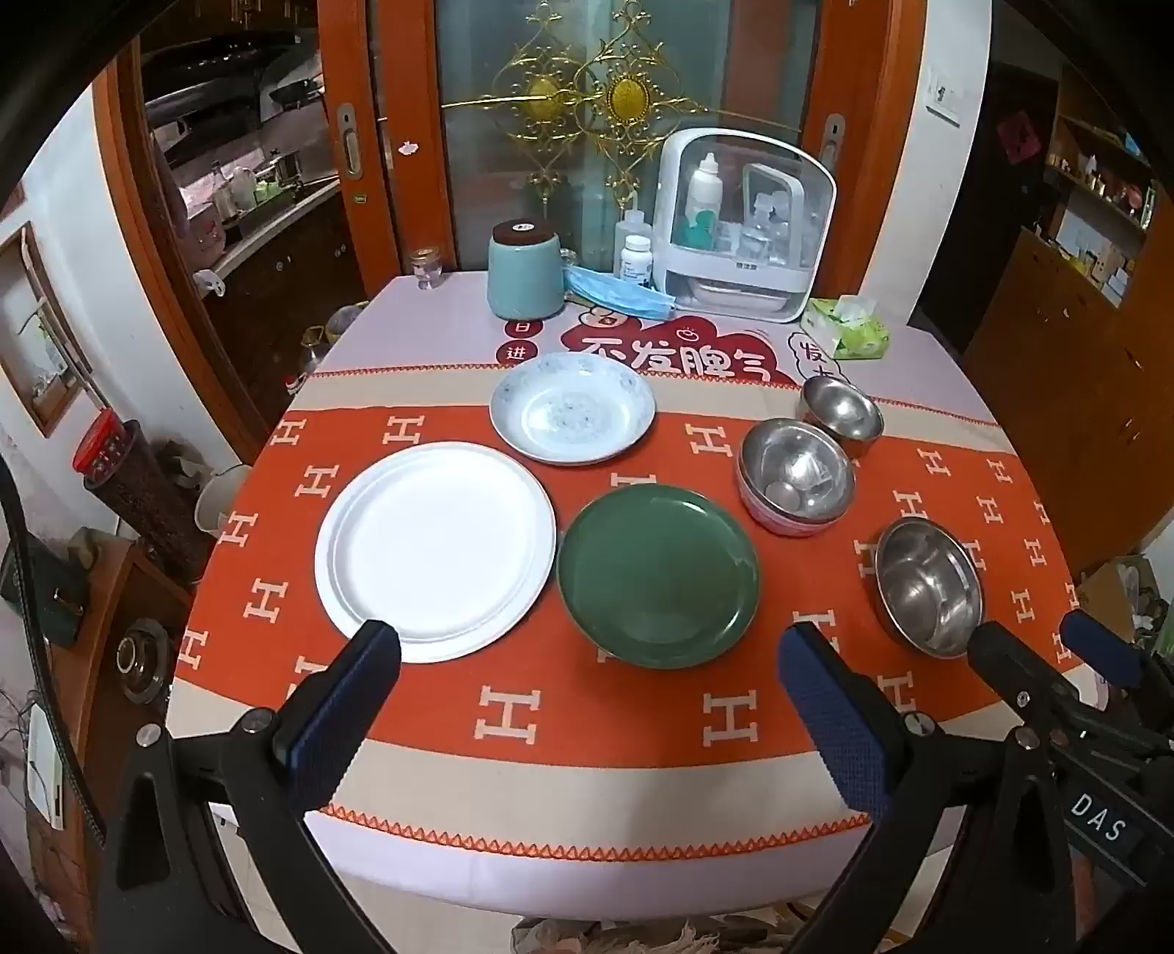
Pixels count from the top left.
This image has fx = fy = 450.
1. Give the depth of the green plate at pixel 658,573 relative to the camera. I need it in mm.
384 millimeters
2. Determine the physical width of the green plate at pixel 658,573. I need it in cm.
17.6 centimeters
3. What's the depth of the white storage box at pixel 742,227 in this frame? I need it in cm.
56.8 centimeters
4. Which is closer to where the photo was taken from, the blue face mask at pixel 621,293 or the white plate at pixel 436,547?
the white plate
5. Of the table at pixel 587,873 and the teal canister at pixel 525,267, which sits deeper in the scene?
the teal canister
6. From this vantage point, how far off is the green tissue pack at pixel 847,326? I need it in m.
0.577 meters
